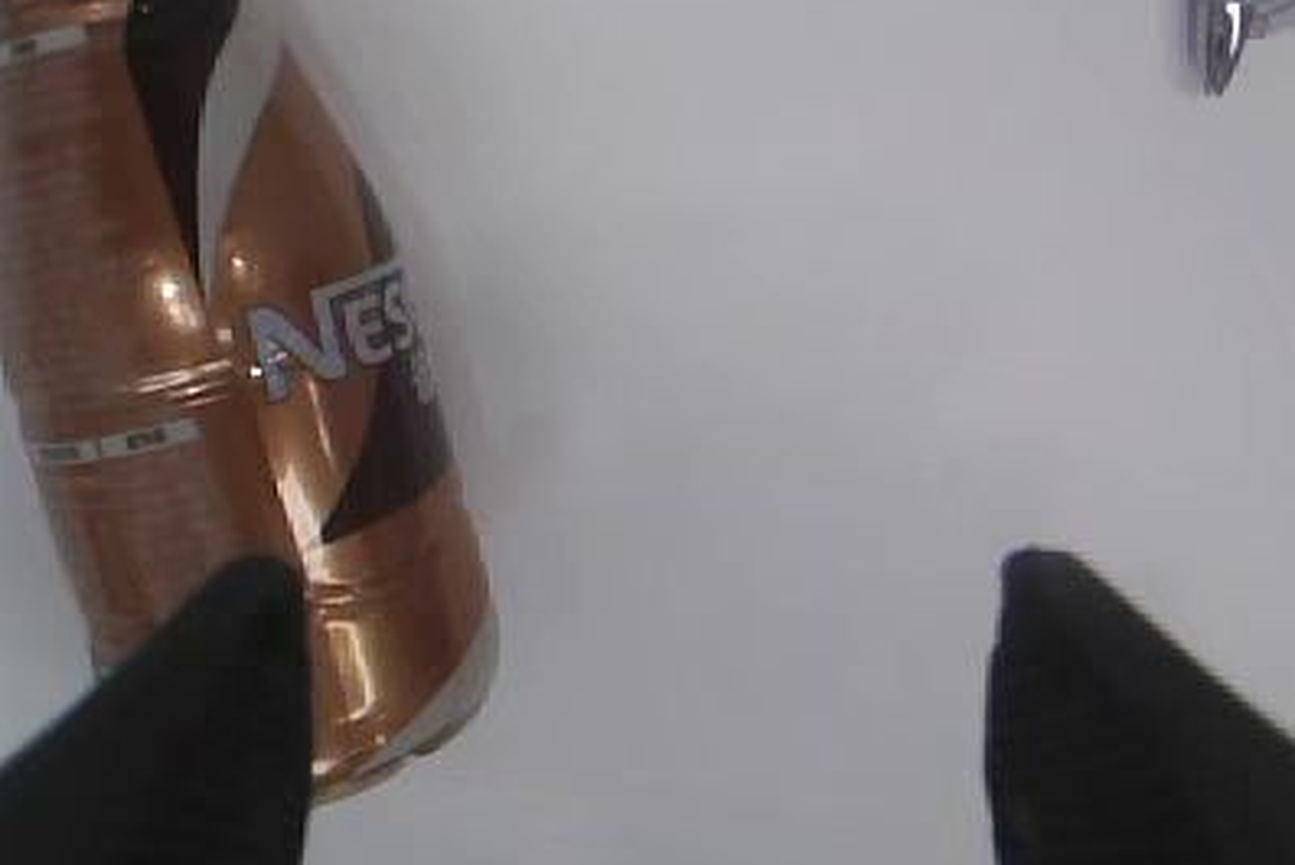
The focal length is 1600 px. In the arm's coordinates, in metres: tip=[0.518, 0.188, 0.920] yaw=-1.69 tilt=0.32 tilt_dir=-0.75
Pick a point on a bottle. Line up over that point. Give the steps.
Bottle: pixel (213, 350)
Going straight down, the gripper lands at: (464, 331)
Error right in the picture ≈ -0.038 m
Error up in the picture ≈ 0.008 m
Picture right, in the arm's axes = (cos(yaw), sin(yaw)) = (cos(-1.69), sin(-1.69)) = (-0.119, -0.993)
Picture up, in the arm's axes = (-sin(yaw), cos(yaw)) = (0.993, -0.119)
Move = error right · picture right + error up · picture up = -0.038 · (-0.119, -0.993) + 0.008 · (0.993, -0.119) = (0.012, 0.037) m
Goal = tip + move = (0.518, 0.188) + (0.012, 0.037) = (0.530, 0.225) m
Distance to move = √(0.012² + 0.037²) = 0.039 m
Lined up before the move (within 0.02 m)? 0.039 ≥ 0.02, so no
